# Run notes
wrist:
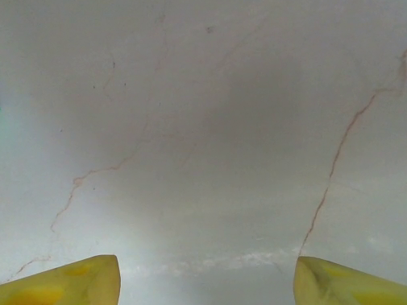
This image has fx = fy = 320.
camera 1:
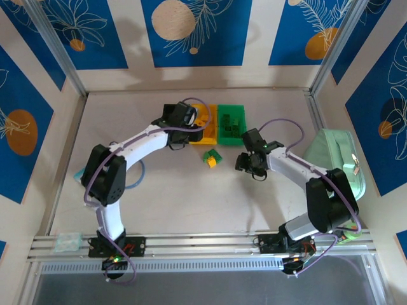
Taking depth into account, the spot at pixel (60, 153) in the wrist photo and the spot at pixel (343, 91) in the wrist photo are 12.2 centimetres apart.
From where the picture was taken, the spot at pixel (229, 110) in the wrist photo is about 12.6 centimetres away.
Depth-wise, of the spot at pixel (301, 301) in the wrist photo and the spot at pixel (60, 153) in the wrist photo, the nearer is the spot at pixel (301, 301) in the wrist photo.
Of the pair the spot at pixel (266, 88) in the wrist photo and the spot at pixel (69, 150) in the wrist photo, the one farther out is the spot at pixel (69, 150) in the wrist photo.
